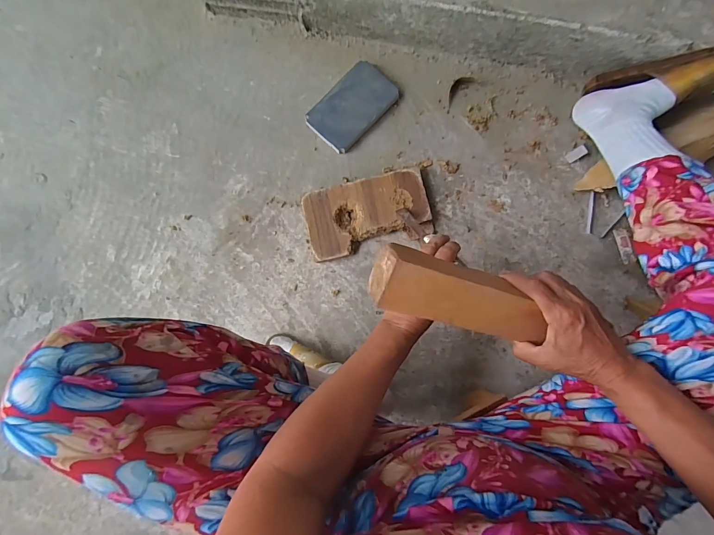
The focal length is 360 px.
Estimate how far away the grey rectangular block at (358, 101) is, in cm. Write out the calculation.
Opposite edges: (384, 73), (320, 138)
Real span ≈ 16.8 cm
Span in the image = sqrt((384 - 320)^2 + (138 - 73)^2) = 91 px
Distance from the camera = focal length * real span / span in the image = 360 * 16.8 / 91 = 66.5 cm
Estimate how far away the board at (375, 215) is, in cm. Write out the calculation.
Opposite edges: (307, 229), (428, 198)
Real span ≈ 22.7 cm
Span in the image = sqrt((428 - 307)^2 + (229 - 198)^2) = 125 px
Distance from the camera = focal length * real span / span in the image = 360 * 22.7 / 125 = 65.4 cm
